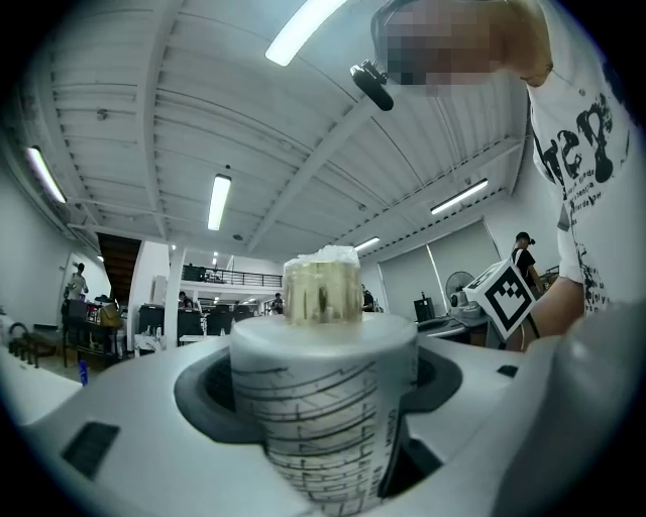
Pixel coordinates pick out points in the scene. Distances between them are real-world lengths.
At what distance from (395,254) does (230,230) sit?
16.701 ft

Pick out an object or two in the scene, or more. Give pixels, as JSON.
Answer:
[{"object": "yellowish cap", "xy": [321, 292]}, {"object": "bottle", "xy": [321, 425]}]

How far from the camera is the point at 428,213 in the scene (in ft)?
11.51

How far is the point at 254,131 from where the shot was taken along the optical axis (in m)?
1.36

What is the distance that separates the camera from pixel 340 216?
323.0 cm

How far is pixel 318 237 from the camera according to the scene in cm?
401.0

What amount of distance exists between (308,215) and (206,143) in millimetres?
2108

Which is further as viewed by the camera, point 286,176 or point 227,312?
point 227,312

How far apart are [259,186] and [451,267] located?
542.5 cm

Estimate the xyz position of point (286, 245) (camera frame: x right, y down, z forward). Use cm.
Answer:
(-103.0, -31.2, 419.8)

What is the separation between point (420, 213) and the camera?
3487 millimetres

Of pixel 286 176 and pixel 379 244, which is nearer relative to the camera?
pixel 286 176

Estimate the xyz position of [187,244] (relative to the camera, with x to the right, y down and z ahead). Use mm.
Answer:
(-3067, -275, 2793)

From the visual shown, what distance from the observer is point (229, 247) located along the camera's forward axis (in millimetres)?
3536

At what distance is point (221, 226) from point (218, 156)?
1.73m

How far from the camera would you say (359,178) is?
228.0 centimetres

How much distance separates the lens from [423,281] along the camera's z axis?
4515 millimetres

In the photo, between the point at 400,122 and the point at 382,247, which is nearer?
the point at 400,122
